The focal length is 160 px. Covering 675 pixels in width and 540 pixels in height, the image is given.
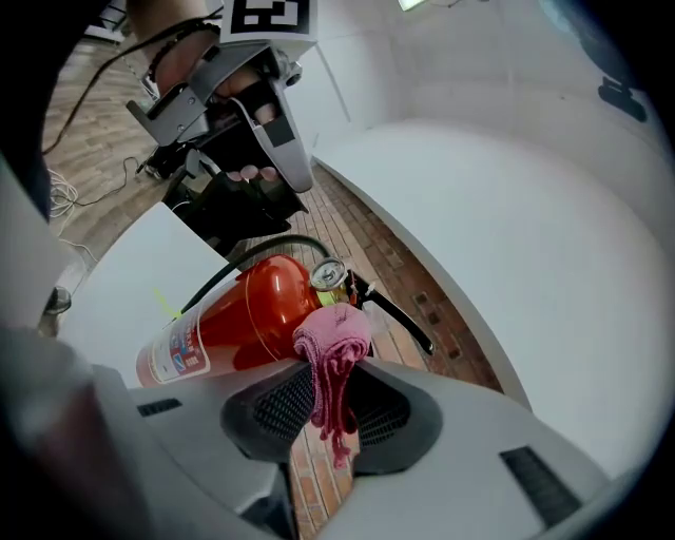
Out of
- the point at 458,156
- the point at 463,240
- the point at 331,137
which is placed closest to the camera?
the point at 463,240

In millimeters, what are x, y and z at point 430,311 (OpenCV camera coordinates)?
(308, 106, 451)

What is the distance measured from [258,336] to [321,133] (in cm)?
271.7

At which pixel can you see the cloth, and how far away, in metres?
(332, 347), 0.094 metres

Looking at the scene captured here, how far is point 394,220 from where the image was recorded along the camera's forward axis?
1.798 ft

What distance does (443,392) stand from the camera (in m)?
0.05

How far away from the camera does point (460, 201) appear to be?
443mm

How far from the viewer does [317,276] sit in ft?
0.49

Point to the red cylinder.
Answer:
(228,317)

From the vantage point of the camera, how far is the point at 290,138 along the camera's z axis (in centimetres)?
10.1

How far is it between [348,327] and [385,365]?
3.3cm

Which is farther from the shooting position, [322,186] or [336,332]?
[322,186]

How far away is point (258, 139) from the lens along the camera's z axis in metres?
0.10

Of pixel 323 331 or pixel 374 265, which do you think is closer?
pixel 323 331

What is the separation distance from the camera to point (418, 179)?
60.7 centimetres

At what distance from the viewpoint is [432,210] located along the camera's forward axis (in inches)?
18.77

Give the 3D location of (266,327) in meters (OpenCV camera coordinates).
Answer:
(-0.059, 0.043, 0.131)

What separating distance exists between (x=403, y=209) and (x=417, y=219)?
0.08 meters
